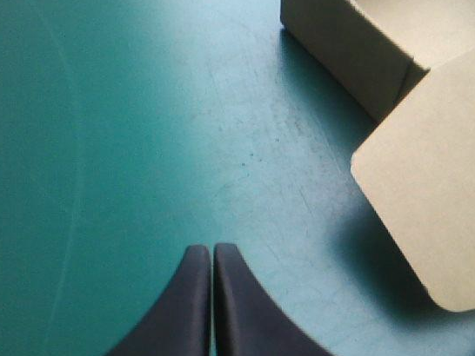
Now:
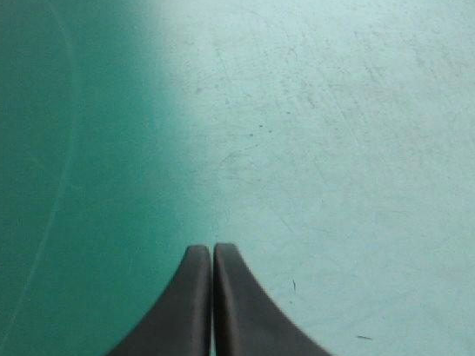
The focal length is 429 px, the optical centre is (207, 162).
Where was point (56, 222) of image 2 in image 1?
[71, 256]
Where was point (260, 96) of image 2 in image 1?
[251, 122]
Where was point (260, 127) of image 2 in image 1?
[251, 155]
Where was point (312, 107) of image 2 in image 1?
[300, 133]
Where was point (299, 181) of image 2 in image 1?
[287, 211]
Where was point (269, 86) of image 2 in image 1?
[259, 111]
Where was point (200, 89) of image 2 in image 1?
[195, 115]
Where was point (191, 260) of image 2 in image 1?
on the gripper
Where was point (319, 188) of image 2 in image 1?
[304, 219]
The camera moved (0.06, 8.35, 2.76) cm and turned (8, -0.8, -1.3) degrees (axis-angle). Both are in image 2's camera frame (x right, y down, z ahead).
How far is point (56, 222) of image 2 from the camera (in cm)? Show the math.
Match in image 1: (71, 256)
Lens distortion: small
With the camera's turn undone = (71, 256) rotated by (-8, 0.8, 1.3) degrees = (69, 317)
Shift in y = 317 - 222 = 95 px
Pixels from centre = 317 - 162 = 155 px
Depth = (focal length · move down - pixels from centre · move ahead) / shift = (429 · 8.35 - 155 · 2.76) / 95 = (3582.15 - 427.8) / 95 = 3154.35 / 95 = 33.2 cm
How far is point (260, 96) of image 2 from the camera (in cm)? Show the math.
Match in image 1: (251, 122)
Lens distortion: small
With the camera's turn undone = (251, 122) rotated by (-8, 0.8, 1.3) degrees = (257, 183)
Shift in y = 183 - 96 = 87 px
Pixels from centre = 183 - 162 = 21 px
Depth = (focal length · move down - pixels from centre · move ahead) / shift = (429 · 8.35 - 21 · 2.76) / 87 = (3582.15 - 57.96) / 87 = 3524.19 / 87 = 40.5 cm
